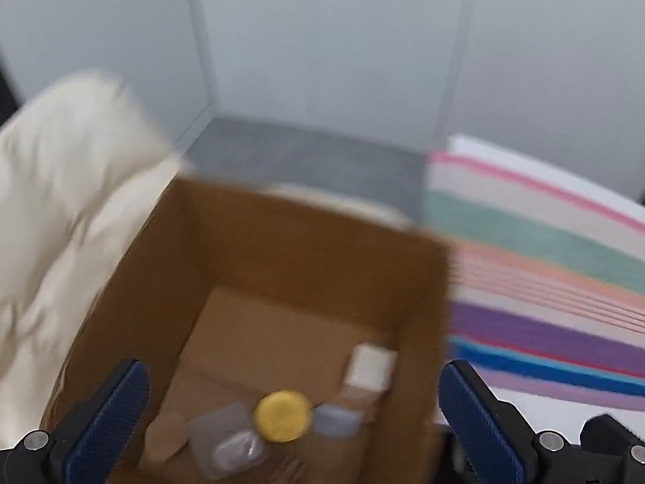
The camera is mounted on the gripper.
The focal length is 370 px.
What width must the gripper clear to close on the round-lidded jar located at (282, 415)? 6.2 cm
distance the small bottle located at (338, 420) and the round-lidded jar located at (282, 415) 8.4 cm
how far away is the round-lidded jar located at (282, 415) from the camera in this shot 36.7 cm
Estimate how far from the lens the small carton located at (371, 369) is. 40.3 cm
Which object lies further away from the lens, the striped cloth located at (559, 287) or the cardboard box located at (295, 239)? the striped cloth
